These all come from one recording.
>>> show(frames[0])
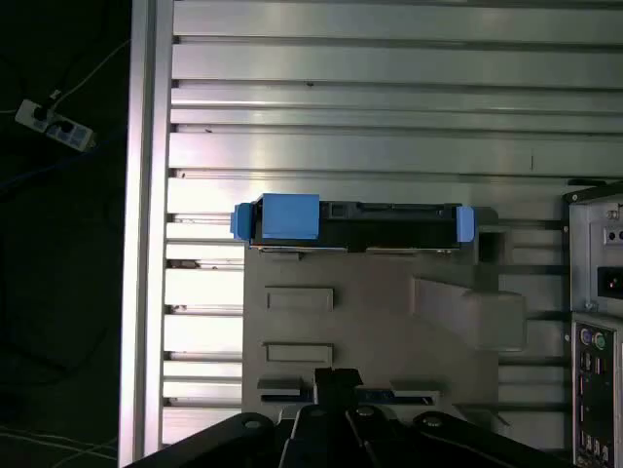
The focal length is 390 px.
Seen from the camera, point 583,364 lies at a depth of 310mm.
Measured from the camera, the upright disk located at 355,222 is 180mm away.
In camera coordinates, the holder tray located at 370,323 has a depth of 322mm.
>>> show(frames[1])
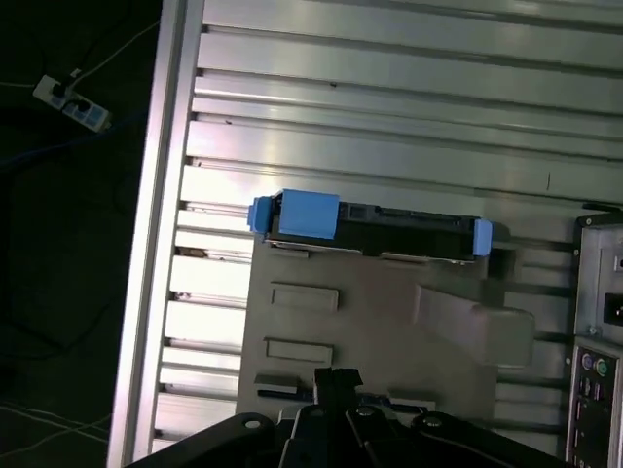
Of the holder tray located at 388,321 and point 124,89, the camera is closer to the holder tray located at 388,321.
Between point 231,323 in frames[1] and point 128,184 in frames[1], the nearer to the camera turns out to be point 231,323 in frames[1].
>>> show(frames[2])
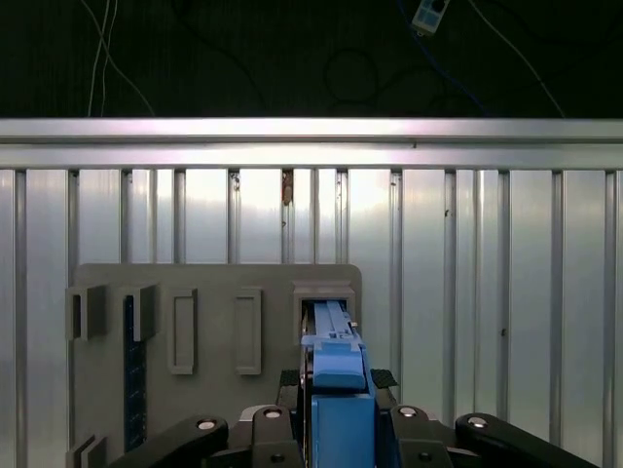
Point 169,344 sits 265mm from the camera.
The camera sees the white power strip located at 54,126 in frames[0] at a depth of 1104mm.
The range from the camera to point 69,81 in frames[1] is 1129mm.
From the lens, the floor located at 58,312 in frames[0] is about 1109mm away.
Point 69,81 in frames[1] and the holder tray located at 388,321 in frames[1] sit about 1239mm from each other.
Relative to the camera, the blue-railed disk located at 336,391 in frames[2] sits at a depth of 126mm.
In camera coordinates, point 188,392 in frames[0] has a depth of 329mm.
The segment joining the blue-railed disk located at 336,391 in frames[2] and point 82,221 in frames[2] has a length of 243mm.
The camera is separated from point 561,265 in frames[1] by 331mm.
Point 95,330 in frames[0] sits 1111mm from the camera.
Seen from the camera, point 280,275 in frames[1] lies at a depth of 323mm.
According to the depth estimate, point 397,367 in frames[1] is 321mm from the camera.
